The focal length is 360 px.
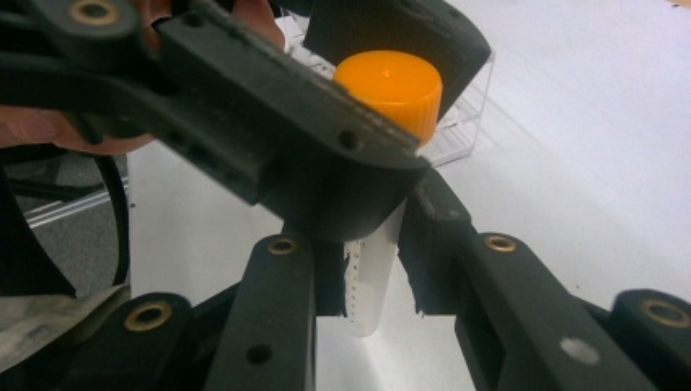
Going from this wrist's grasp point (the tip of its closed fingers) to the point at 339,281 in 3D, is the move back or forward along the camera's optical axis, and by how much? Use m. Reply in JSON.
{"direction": "back", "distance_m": 0.031}

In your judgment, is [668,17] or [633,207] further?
[668,17]

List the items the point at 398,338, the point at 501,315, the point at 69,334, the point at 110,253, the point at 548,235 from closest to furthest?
the point at 501,315, the point at 398,338, the point at 548,235, the point at 69,334, the point at 110,253

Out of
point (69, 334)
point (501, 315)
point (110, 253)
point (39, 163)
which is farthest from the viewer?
point (39, 163)

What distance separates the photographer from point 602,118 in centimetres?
24.3

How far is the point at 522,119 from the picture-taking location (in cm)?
25.0

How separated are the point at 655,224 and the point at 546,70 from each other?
0.490 ft

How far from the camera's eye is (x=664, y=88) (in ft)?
0.837

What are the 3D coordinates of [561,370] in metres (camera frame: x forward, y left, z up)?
(0.046, -0.028, -0.023)

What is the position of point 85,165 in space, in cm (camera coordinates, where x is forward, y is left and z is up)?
(127.6, 94.2, 10.9)

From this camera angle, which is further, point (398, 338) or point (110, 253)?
point (110, 253)

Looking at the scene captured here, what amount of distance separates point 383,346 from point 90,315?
301 millimetres

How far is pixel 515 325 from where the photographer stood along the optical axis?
55 millimetres

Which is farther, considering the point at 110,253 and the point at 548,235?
the point at 110,253

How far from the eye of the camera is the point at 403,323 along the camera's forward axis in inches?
6.68

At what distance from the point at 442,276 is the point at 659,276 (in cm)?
16.0

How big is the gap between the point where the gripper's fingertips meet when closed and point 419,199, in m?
0.030

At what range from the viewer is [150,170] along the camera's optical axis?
0.838 feet

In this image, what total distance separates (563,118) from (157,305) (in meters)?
0.272

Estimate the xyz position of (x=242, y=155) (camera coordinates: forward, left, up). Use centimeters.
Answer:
(4.7, 1.4, 0.5)

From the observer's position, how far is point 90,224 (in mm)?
1098

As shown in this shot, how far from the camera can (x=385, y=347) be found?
163 millimetres

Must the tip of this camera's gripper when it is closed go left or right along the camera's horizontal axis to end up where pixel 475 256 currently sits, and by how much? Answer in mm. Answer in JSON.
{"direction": "right", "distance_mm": 17}

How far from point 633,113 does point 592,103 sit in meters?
0.025

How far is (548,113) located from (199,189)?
25.0cm

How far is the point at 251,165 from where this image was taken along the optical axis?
47 mm

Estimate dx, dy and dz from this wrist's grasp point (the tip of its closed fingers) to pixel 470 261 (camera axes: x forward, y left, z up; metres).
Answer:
(-0.039, -0.017, -0.007)
